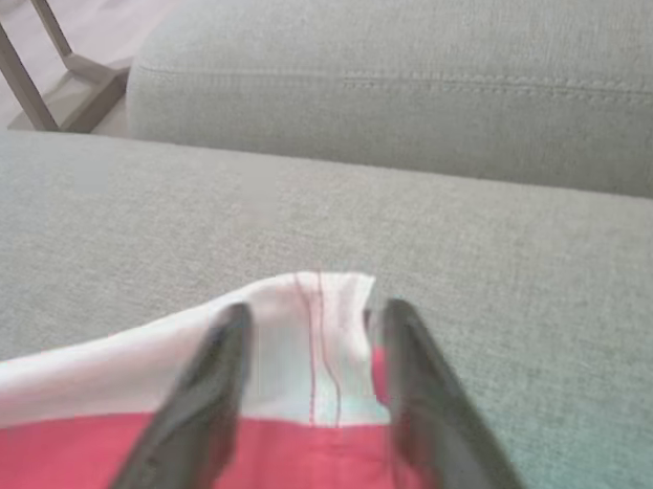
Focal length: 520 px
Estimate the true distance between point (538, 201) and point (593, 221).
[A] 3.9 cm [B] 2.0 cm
[B] 2.0 cm
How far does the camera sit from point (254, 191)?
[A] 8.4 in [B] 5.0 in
[A] 8.4 in
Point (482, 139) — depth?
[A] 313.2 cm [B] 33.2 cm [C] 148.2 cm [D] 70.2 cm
[B] 33.2 cm
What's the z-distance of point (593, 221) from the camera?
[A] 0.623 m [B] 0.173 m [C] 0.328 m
[B] 0.173 m
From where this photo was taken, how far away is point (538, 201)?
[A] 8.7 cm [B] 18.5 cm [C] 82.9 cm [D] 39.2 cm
[B] 18.5 cm
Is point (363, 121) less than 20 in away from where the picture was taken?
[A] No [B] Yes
[B] Yes
